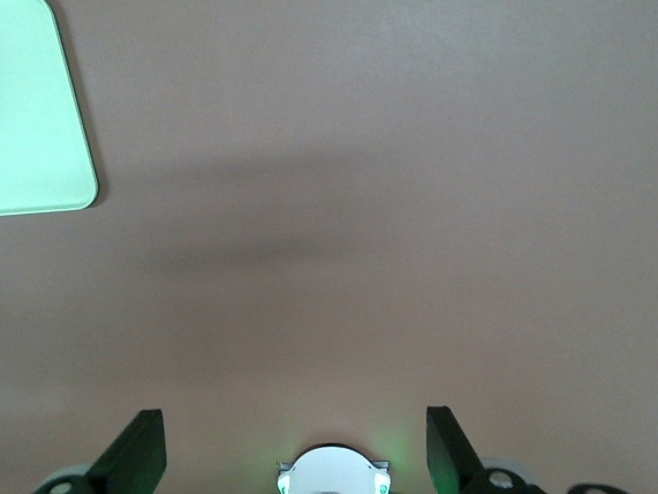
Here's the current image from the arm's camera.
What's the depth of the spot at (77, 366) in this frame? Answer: 27.6 inches
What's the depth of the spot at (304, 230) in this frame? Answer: 23.9 inches
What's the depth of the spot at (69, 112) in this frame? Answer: 22.2 inches
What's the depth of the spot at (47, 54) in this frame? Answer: 21.3 inches
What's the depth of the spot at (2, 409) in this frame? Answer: 29.1 inches
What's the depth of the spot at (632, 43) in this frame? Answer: 20.1 inches
